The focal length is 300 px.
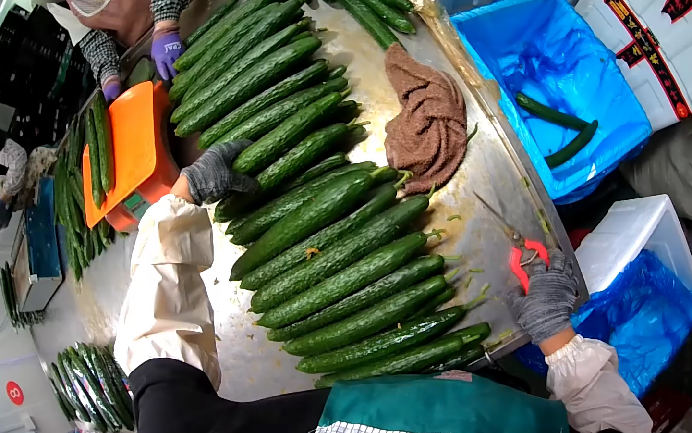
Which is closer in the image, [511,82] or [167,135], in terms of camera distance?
[167,135]

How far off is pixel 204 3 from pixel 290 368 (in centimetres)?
88.5

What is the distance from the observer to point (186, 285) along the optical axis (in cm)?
32.6

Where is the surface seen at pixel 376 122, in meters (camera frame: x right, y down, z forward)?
(0.047, -0.149, 0.454)

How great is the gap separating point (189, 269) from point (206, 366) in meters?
0.125

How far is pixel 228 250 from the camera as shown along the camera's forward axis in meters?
0.510

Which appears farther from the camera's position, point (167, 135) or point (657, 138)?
point (657, 138)

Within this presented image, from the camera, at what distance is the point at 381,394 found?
25.3cm

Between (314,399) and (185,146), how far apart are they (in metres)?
0.515

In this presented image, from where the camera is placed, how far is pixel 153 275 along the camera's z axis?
290 mm

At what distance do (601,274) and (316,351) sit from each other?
52.1 centimetres

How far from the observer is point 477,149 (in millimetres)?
419

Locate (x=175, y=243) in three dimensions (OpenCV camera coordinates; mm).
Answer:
(-209, 33, 316)

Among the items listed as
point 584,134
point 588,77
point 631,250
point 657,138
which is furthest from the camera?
point 657,138

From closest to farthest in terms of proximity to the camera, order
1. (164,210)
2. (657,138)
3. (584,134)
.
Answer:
(164,210)
(584,134)
(657,138)

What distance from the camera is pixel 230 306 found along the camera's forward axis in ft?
1.664

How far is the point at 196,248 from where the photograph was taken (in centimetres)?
35.1

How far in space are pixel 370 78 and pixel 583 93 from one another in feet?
1.814

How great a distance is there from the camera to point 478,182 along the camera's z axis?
0.417 m

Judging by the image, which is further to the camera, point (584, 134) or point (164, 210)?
point (584, 134)

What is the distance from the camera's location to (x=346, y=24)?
475mm

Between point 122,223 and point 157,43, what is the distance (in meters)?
0.399

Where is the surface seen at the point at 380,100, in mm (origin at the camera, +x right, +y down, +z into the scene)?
(54, -190, 457)
